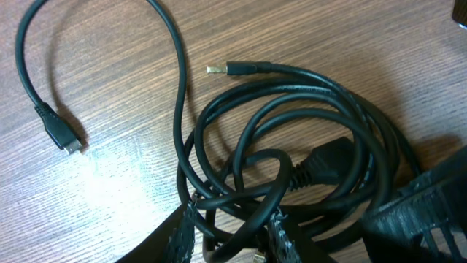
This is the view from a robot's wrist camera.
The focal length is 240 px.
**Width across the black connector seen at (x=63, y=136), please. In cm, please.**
1.3cm

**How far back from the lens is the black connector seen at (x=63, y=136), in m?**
0.172m

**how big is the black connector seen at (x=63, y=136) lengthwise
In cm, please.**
4.5cm

